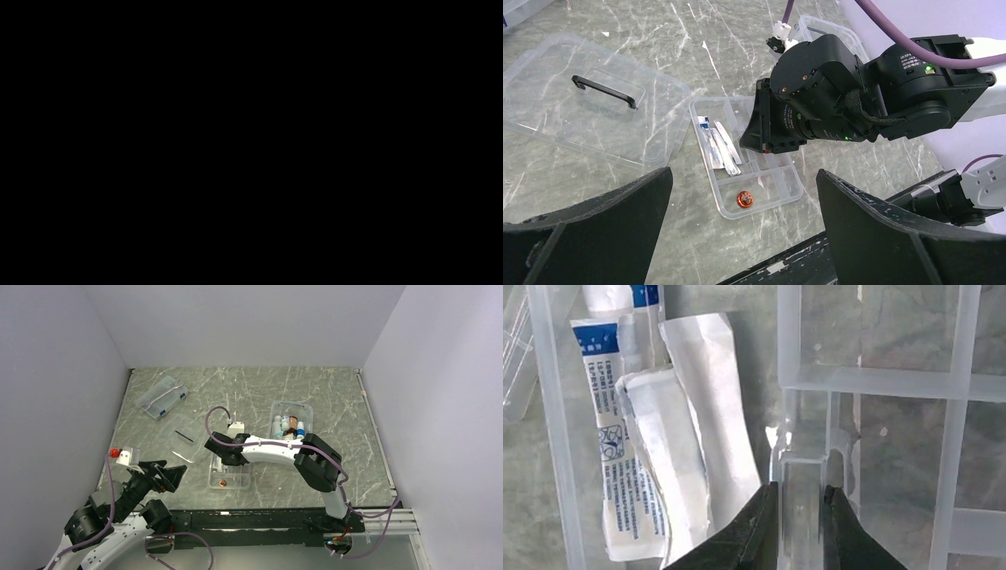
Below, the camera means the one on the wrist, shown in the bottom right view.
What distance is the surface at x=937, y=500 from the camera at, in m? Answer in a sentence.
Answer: Relative to the camera, the surface at x=937, y=500 sits at a depth of 0.160 meters.
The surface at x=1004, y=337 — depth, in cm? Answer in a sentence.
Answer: Relative to the camera, the surface at x=1004, y=337 sits at a depth of 14.2 centimeters.
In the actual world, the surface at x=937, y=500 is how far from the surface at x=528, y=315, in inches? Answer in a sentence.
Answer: Going straight from the surface at x=937, y=500 to the surface at x=528, y=315 covers 5.9 inches.
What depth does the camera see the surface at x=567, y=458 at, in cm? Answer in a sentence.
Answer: The surface at x=567, y=458 sits 18.8 centimeters from the camera.
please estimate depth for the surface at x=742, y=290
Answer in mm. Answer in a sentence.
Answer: The camera is separated from the surface at x=742, y=290 by 158 millimeters.
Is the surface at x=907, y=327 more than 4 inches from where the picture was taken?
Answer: yes
